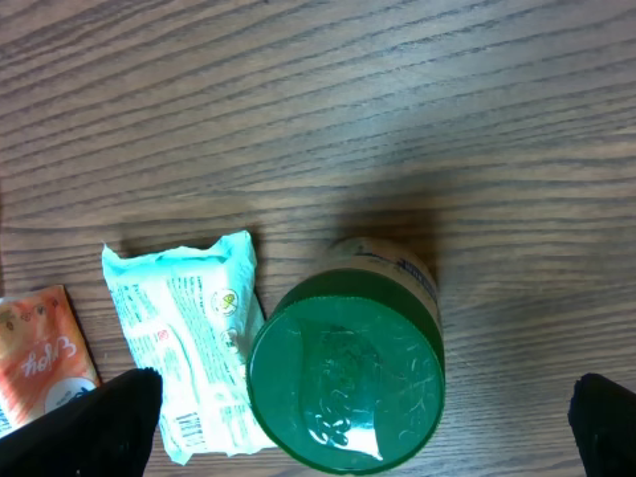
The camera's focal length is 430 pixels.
Direction to move the gripper sideways, away from the green packet: right.
Vertical direction in the photo, the barcode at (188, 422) to the green packet: up.
Measured against the barcode, the green lid falls to the right in the image.
In this shot, the vertical image direction of the green packet with respect to the green lid is up.
Pushing the green lid to the barcode moves it, in depth from the camera, farther
